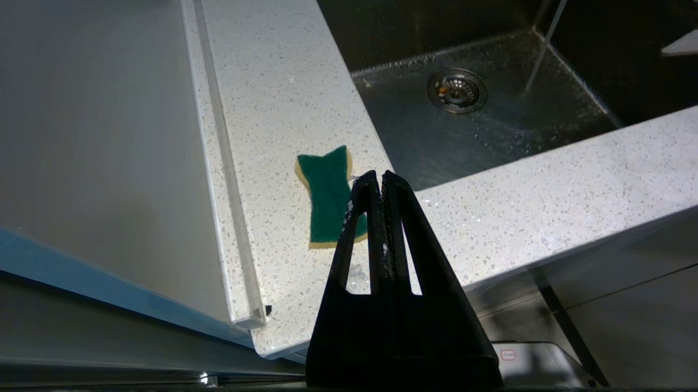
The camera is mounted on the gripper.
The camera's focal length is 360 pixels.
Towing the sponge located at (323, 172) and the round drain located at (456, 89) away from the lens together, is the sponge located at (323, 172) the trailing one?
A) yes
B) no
A
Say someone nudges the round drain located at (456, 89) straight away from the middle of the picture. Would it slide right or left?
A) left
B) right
B
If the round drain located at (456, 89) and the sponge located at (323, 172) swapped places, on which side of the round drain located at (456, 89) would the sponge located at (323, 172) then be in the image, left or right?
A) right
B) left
A
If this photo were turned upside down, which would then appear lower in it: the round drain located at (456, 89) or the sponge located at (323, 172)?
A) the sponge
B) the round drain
B
